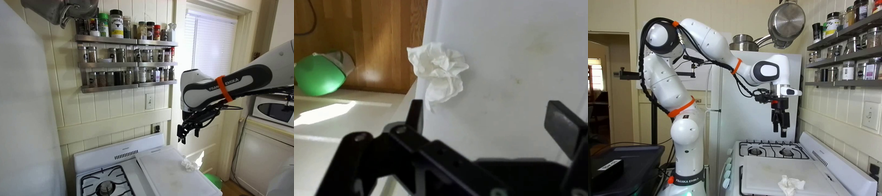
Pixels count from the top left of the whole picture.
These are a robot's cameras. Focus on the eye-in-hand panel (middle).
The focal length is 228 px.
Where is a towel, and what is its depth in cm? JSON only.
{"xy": [440, 68], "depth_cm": 36.9}
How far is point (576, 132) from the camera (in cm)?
12.5
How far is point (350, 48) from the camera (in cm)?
145.4
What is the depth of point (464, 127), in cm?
40.7
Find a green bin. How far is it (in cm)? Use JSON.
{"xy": [319, 76], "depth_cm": 125.0}
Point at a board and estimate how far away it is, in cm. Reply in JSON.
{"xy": [504, 65], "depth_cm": 35.7}
